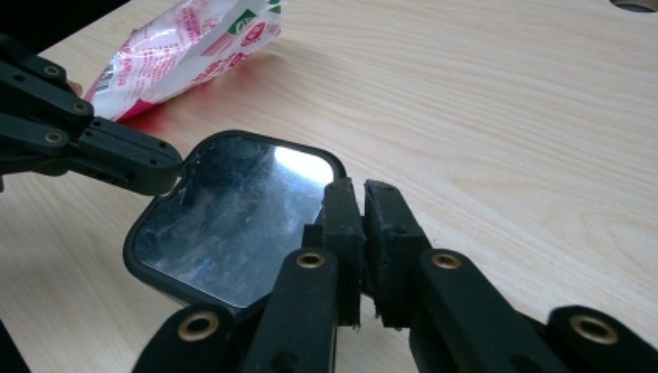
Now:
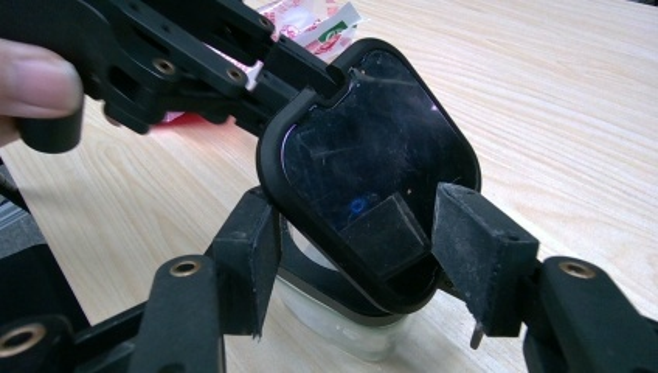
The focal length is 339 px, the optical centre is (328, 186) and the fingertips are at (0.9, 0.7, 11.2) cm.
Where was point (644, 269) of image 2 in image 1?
[577, 229]
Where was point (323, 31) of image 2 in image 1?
[231, 23]
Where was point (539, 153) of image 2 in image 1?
[475, 121]
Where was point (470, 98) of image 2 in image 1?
[408, 72]
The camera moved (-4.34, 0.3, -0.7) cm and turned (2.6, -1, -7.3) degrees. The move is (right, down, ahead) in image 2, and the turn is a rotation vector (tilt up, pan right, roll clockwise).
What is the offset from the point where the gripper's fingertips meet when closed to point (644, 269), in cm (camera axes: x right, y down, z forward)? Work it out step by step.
Match in image 1: (577, 229)
Lens distortion: small
With the camera's turn undone = (577, 229) rotated by (-2.6, 1, 7.3) degrees = (580, 278)
Shift in x = 580 - 644 = -64 px
Pixels from centre = 580 - 328 = 252 px
Depth = (focal length * move right - pixels from centre * move ahead) / shift = (339 * (-4.34) - 252 * (-0.7)) / (-64) = (-1471.26 - (-176.4)) / (-64) = -1294.86 / (-64) = 20.2 cm
Right of the camera ≈ 19.1 cm
Down from the camera ≈ 5.0 cm
From the fingertips = (right, down, depth) - fingertips = (19.1, 5.0, 20.2) - (0.9, 0.7, 11.2) = (18.2, 4.3, 9.0) cm
Between the fingers? no
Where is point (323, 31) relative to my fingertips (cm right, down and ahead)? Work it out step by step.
Match in image 1: (231, 23)
Lens distortion: small
With the camera's turn undone = (231, 23) rotated by (-2.6, 1, 7.3) degrees = (259, 32)
Shift in x = 259 - 323 = -64 px
Pixels from centre = 259 - 328 = -69 px
Depth = (focal length * move right - pixels from centre * move ahead) / shift = (339 * (-4.34) - (-69) * (-0.7)) / (-64) = (-1471.26 - 48.3) / (-64) = -1519.56 / (-64) = 23.7 cm
Right of the camera = (x - centre x) * depth / focal length = (323 - 328) * 23.7 / 339 = -0.3 cm
Down from the camera = (y - centre y) * depth / focal length = (31 - 186) * 23.7 / 339 = -10.8 cm
From the fingertips = (right, down, depth) - fingertips = (-0.3, -10.8, 23.7) - (0.9, 0.7, 11.2) = (-1.2, -11.5, 12.5) cm
Between the fingers? no
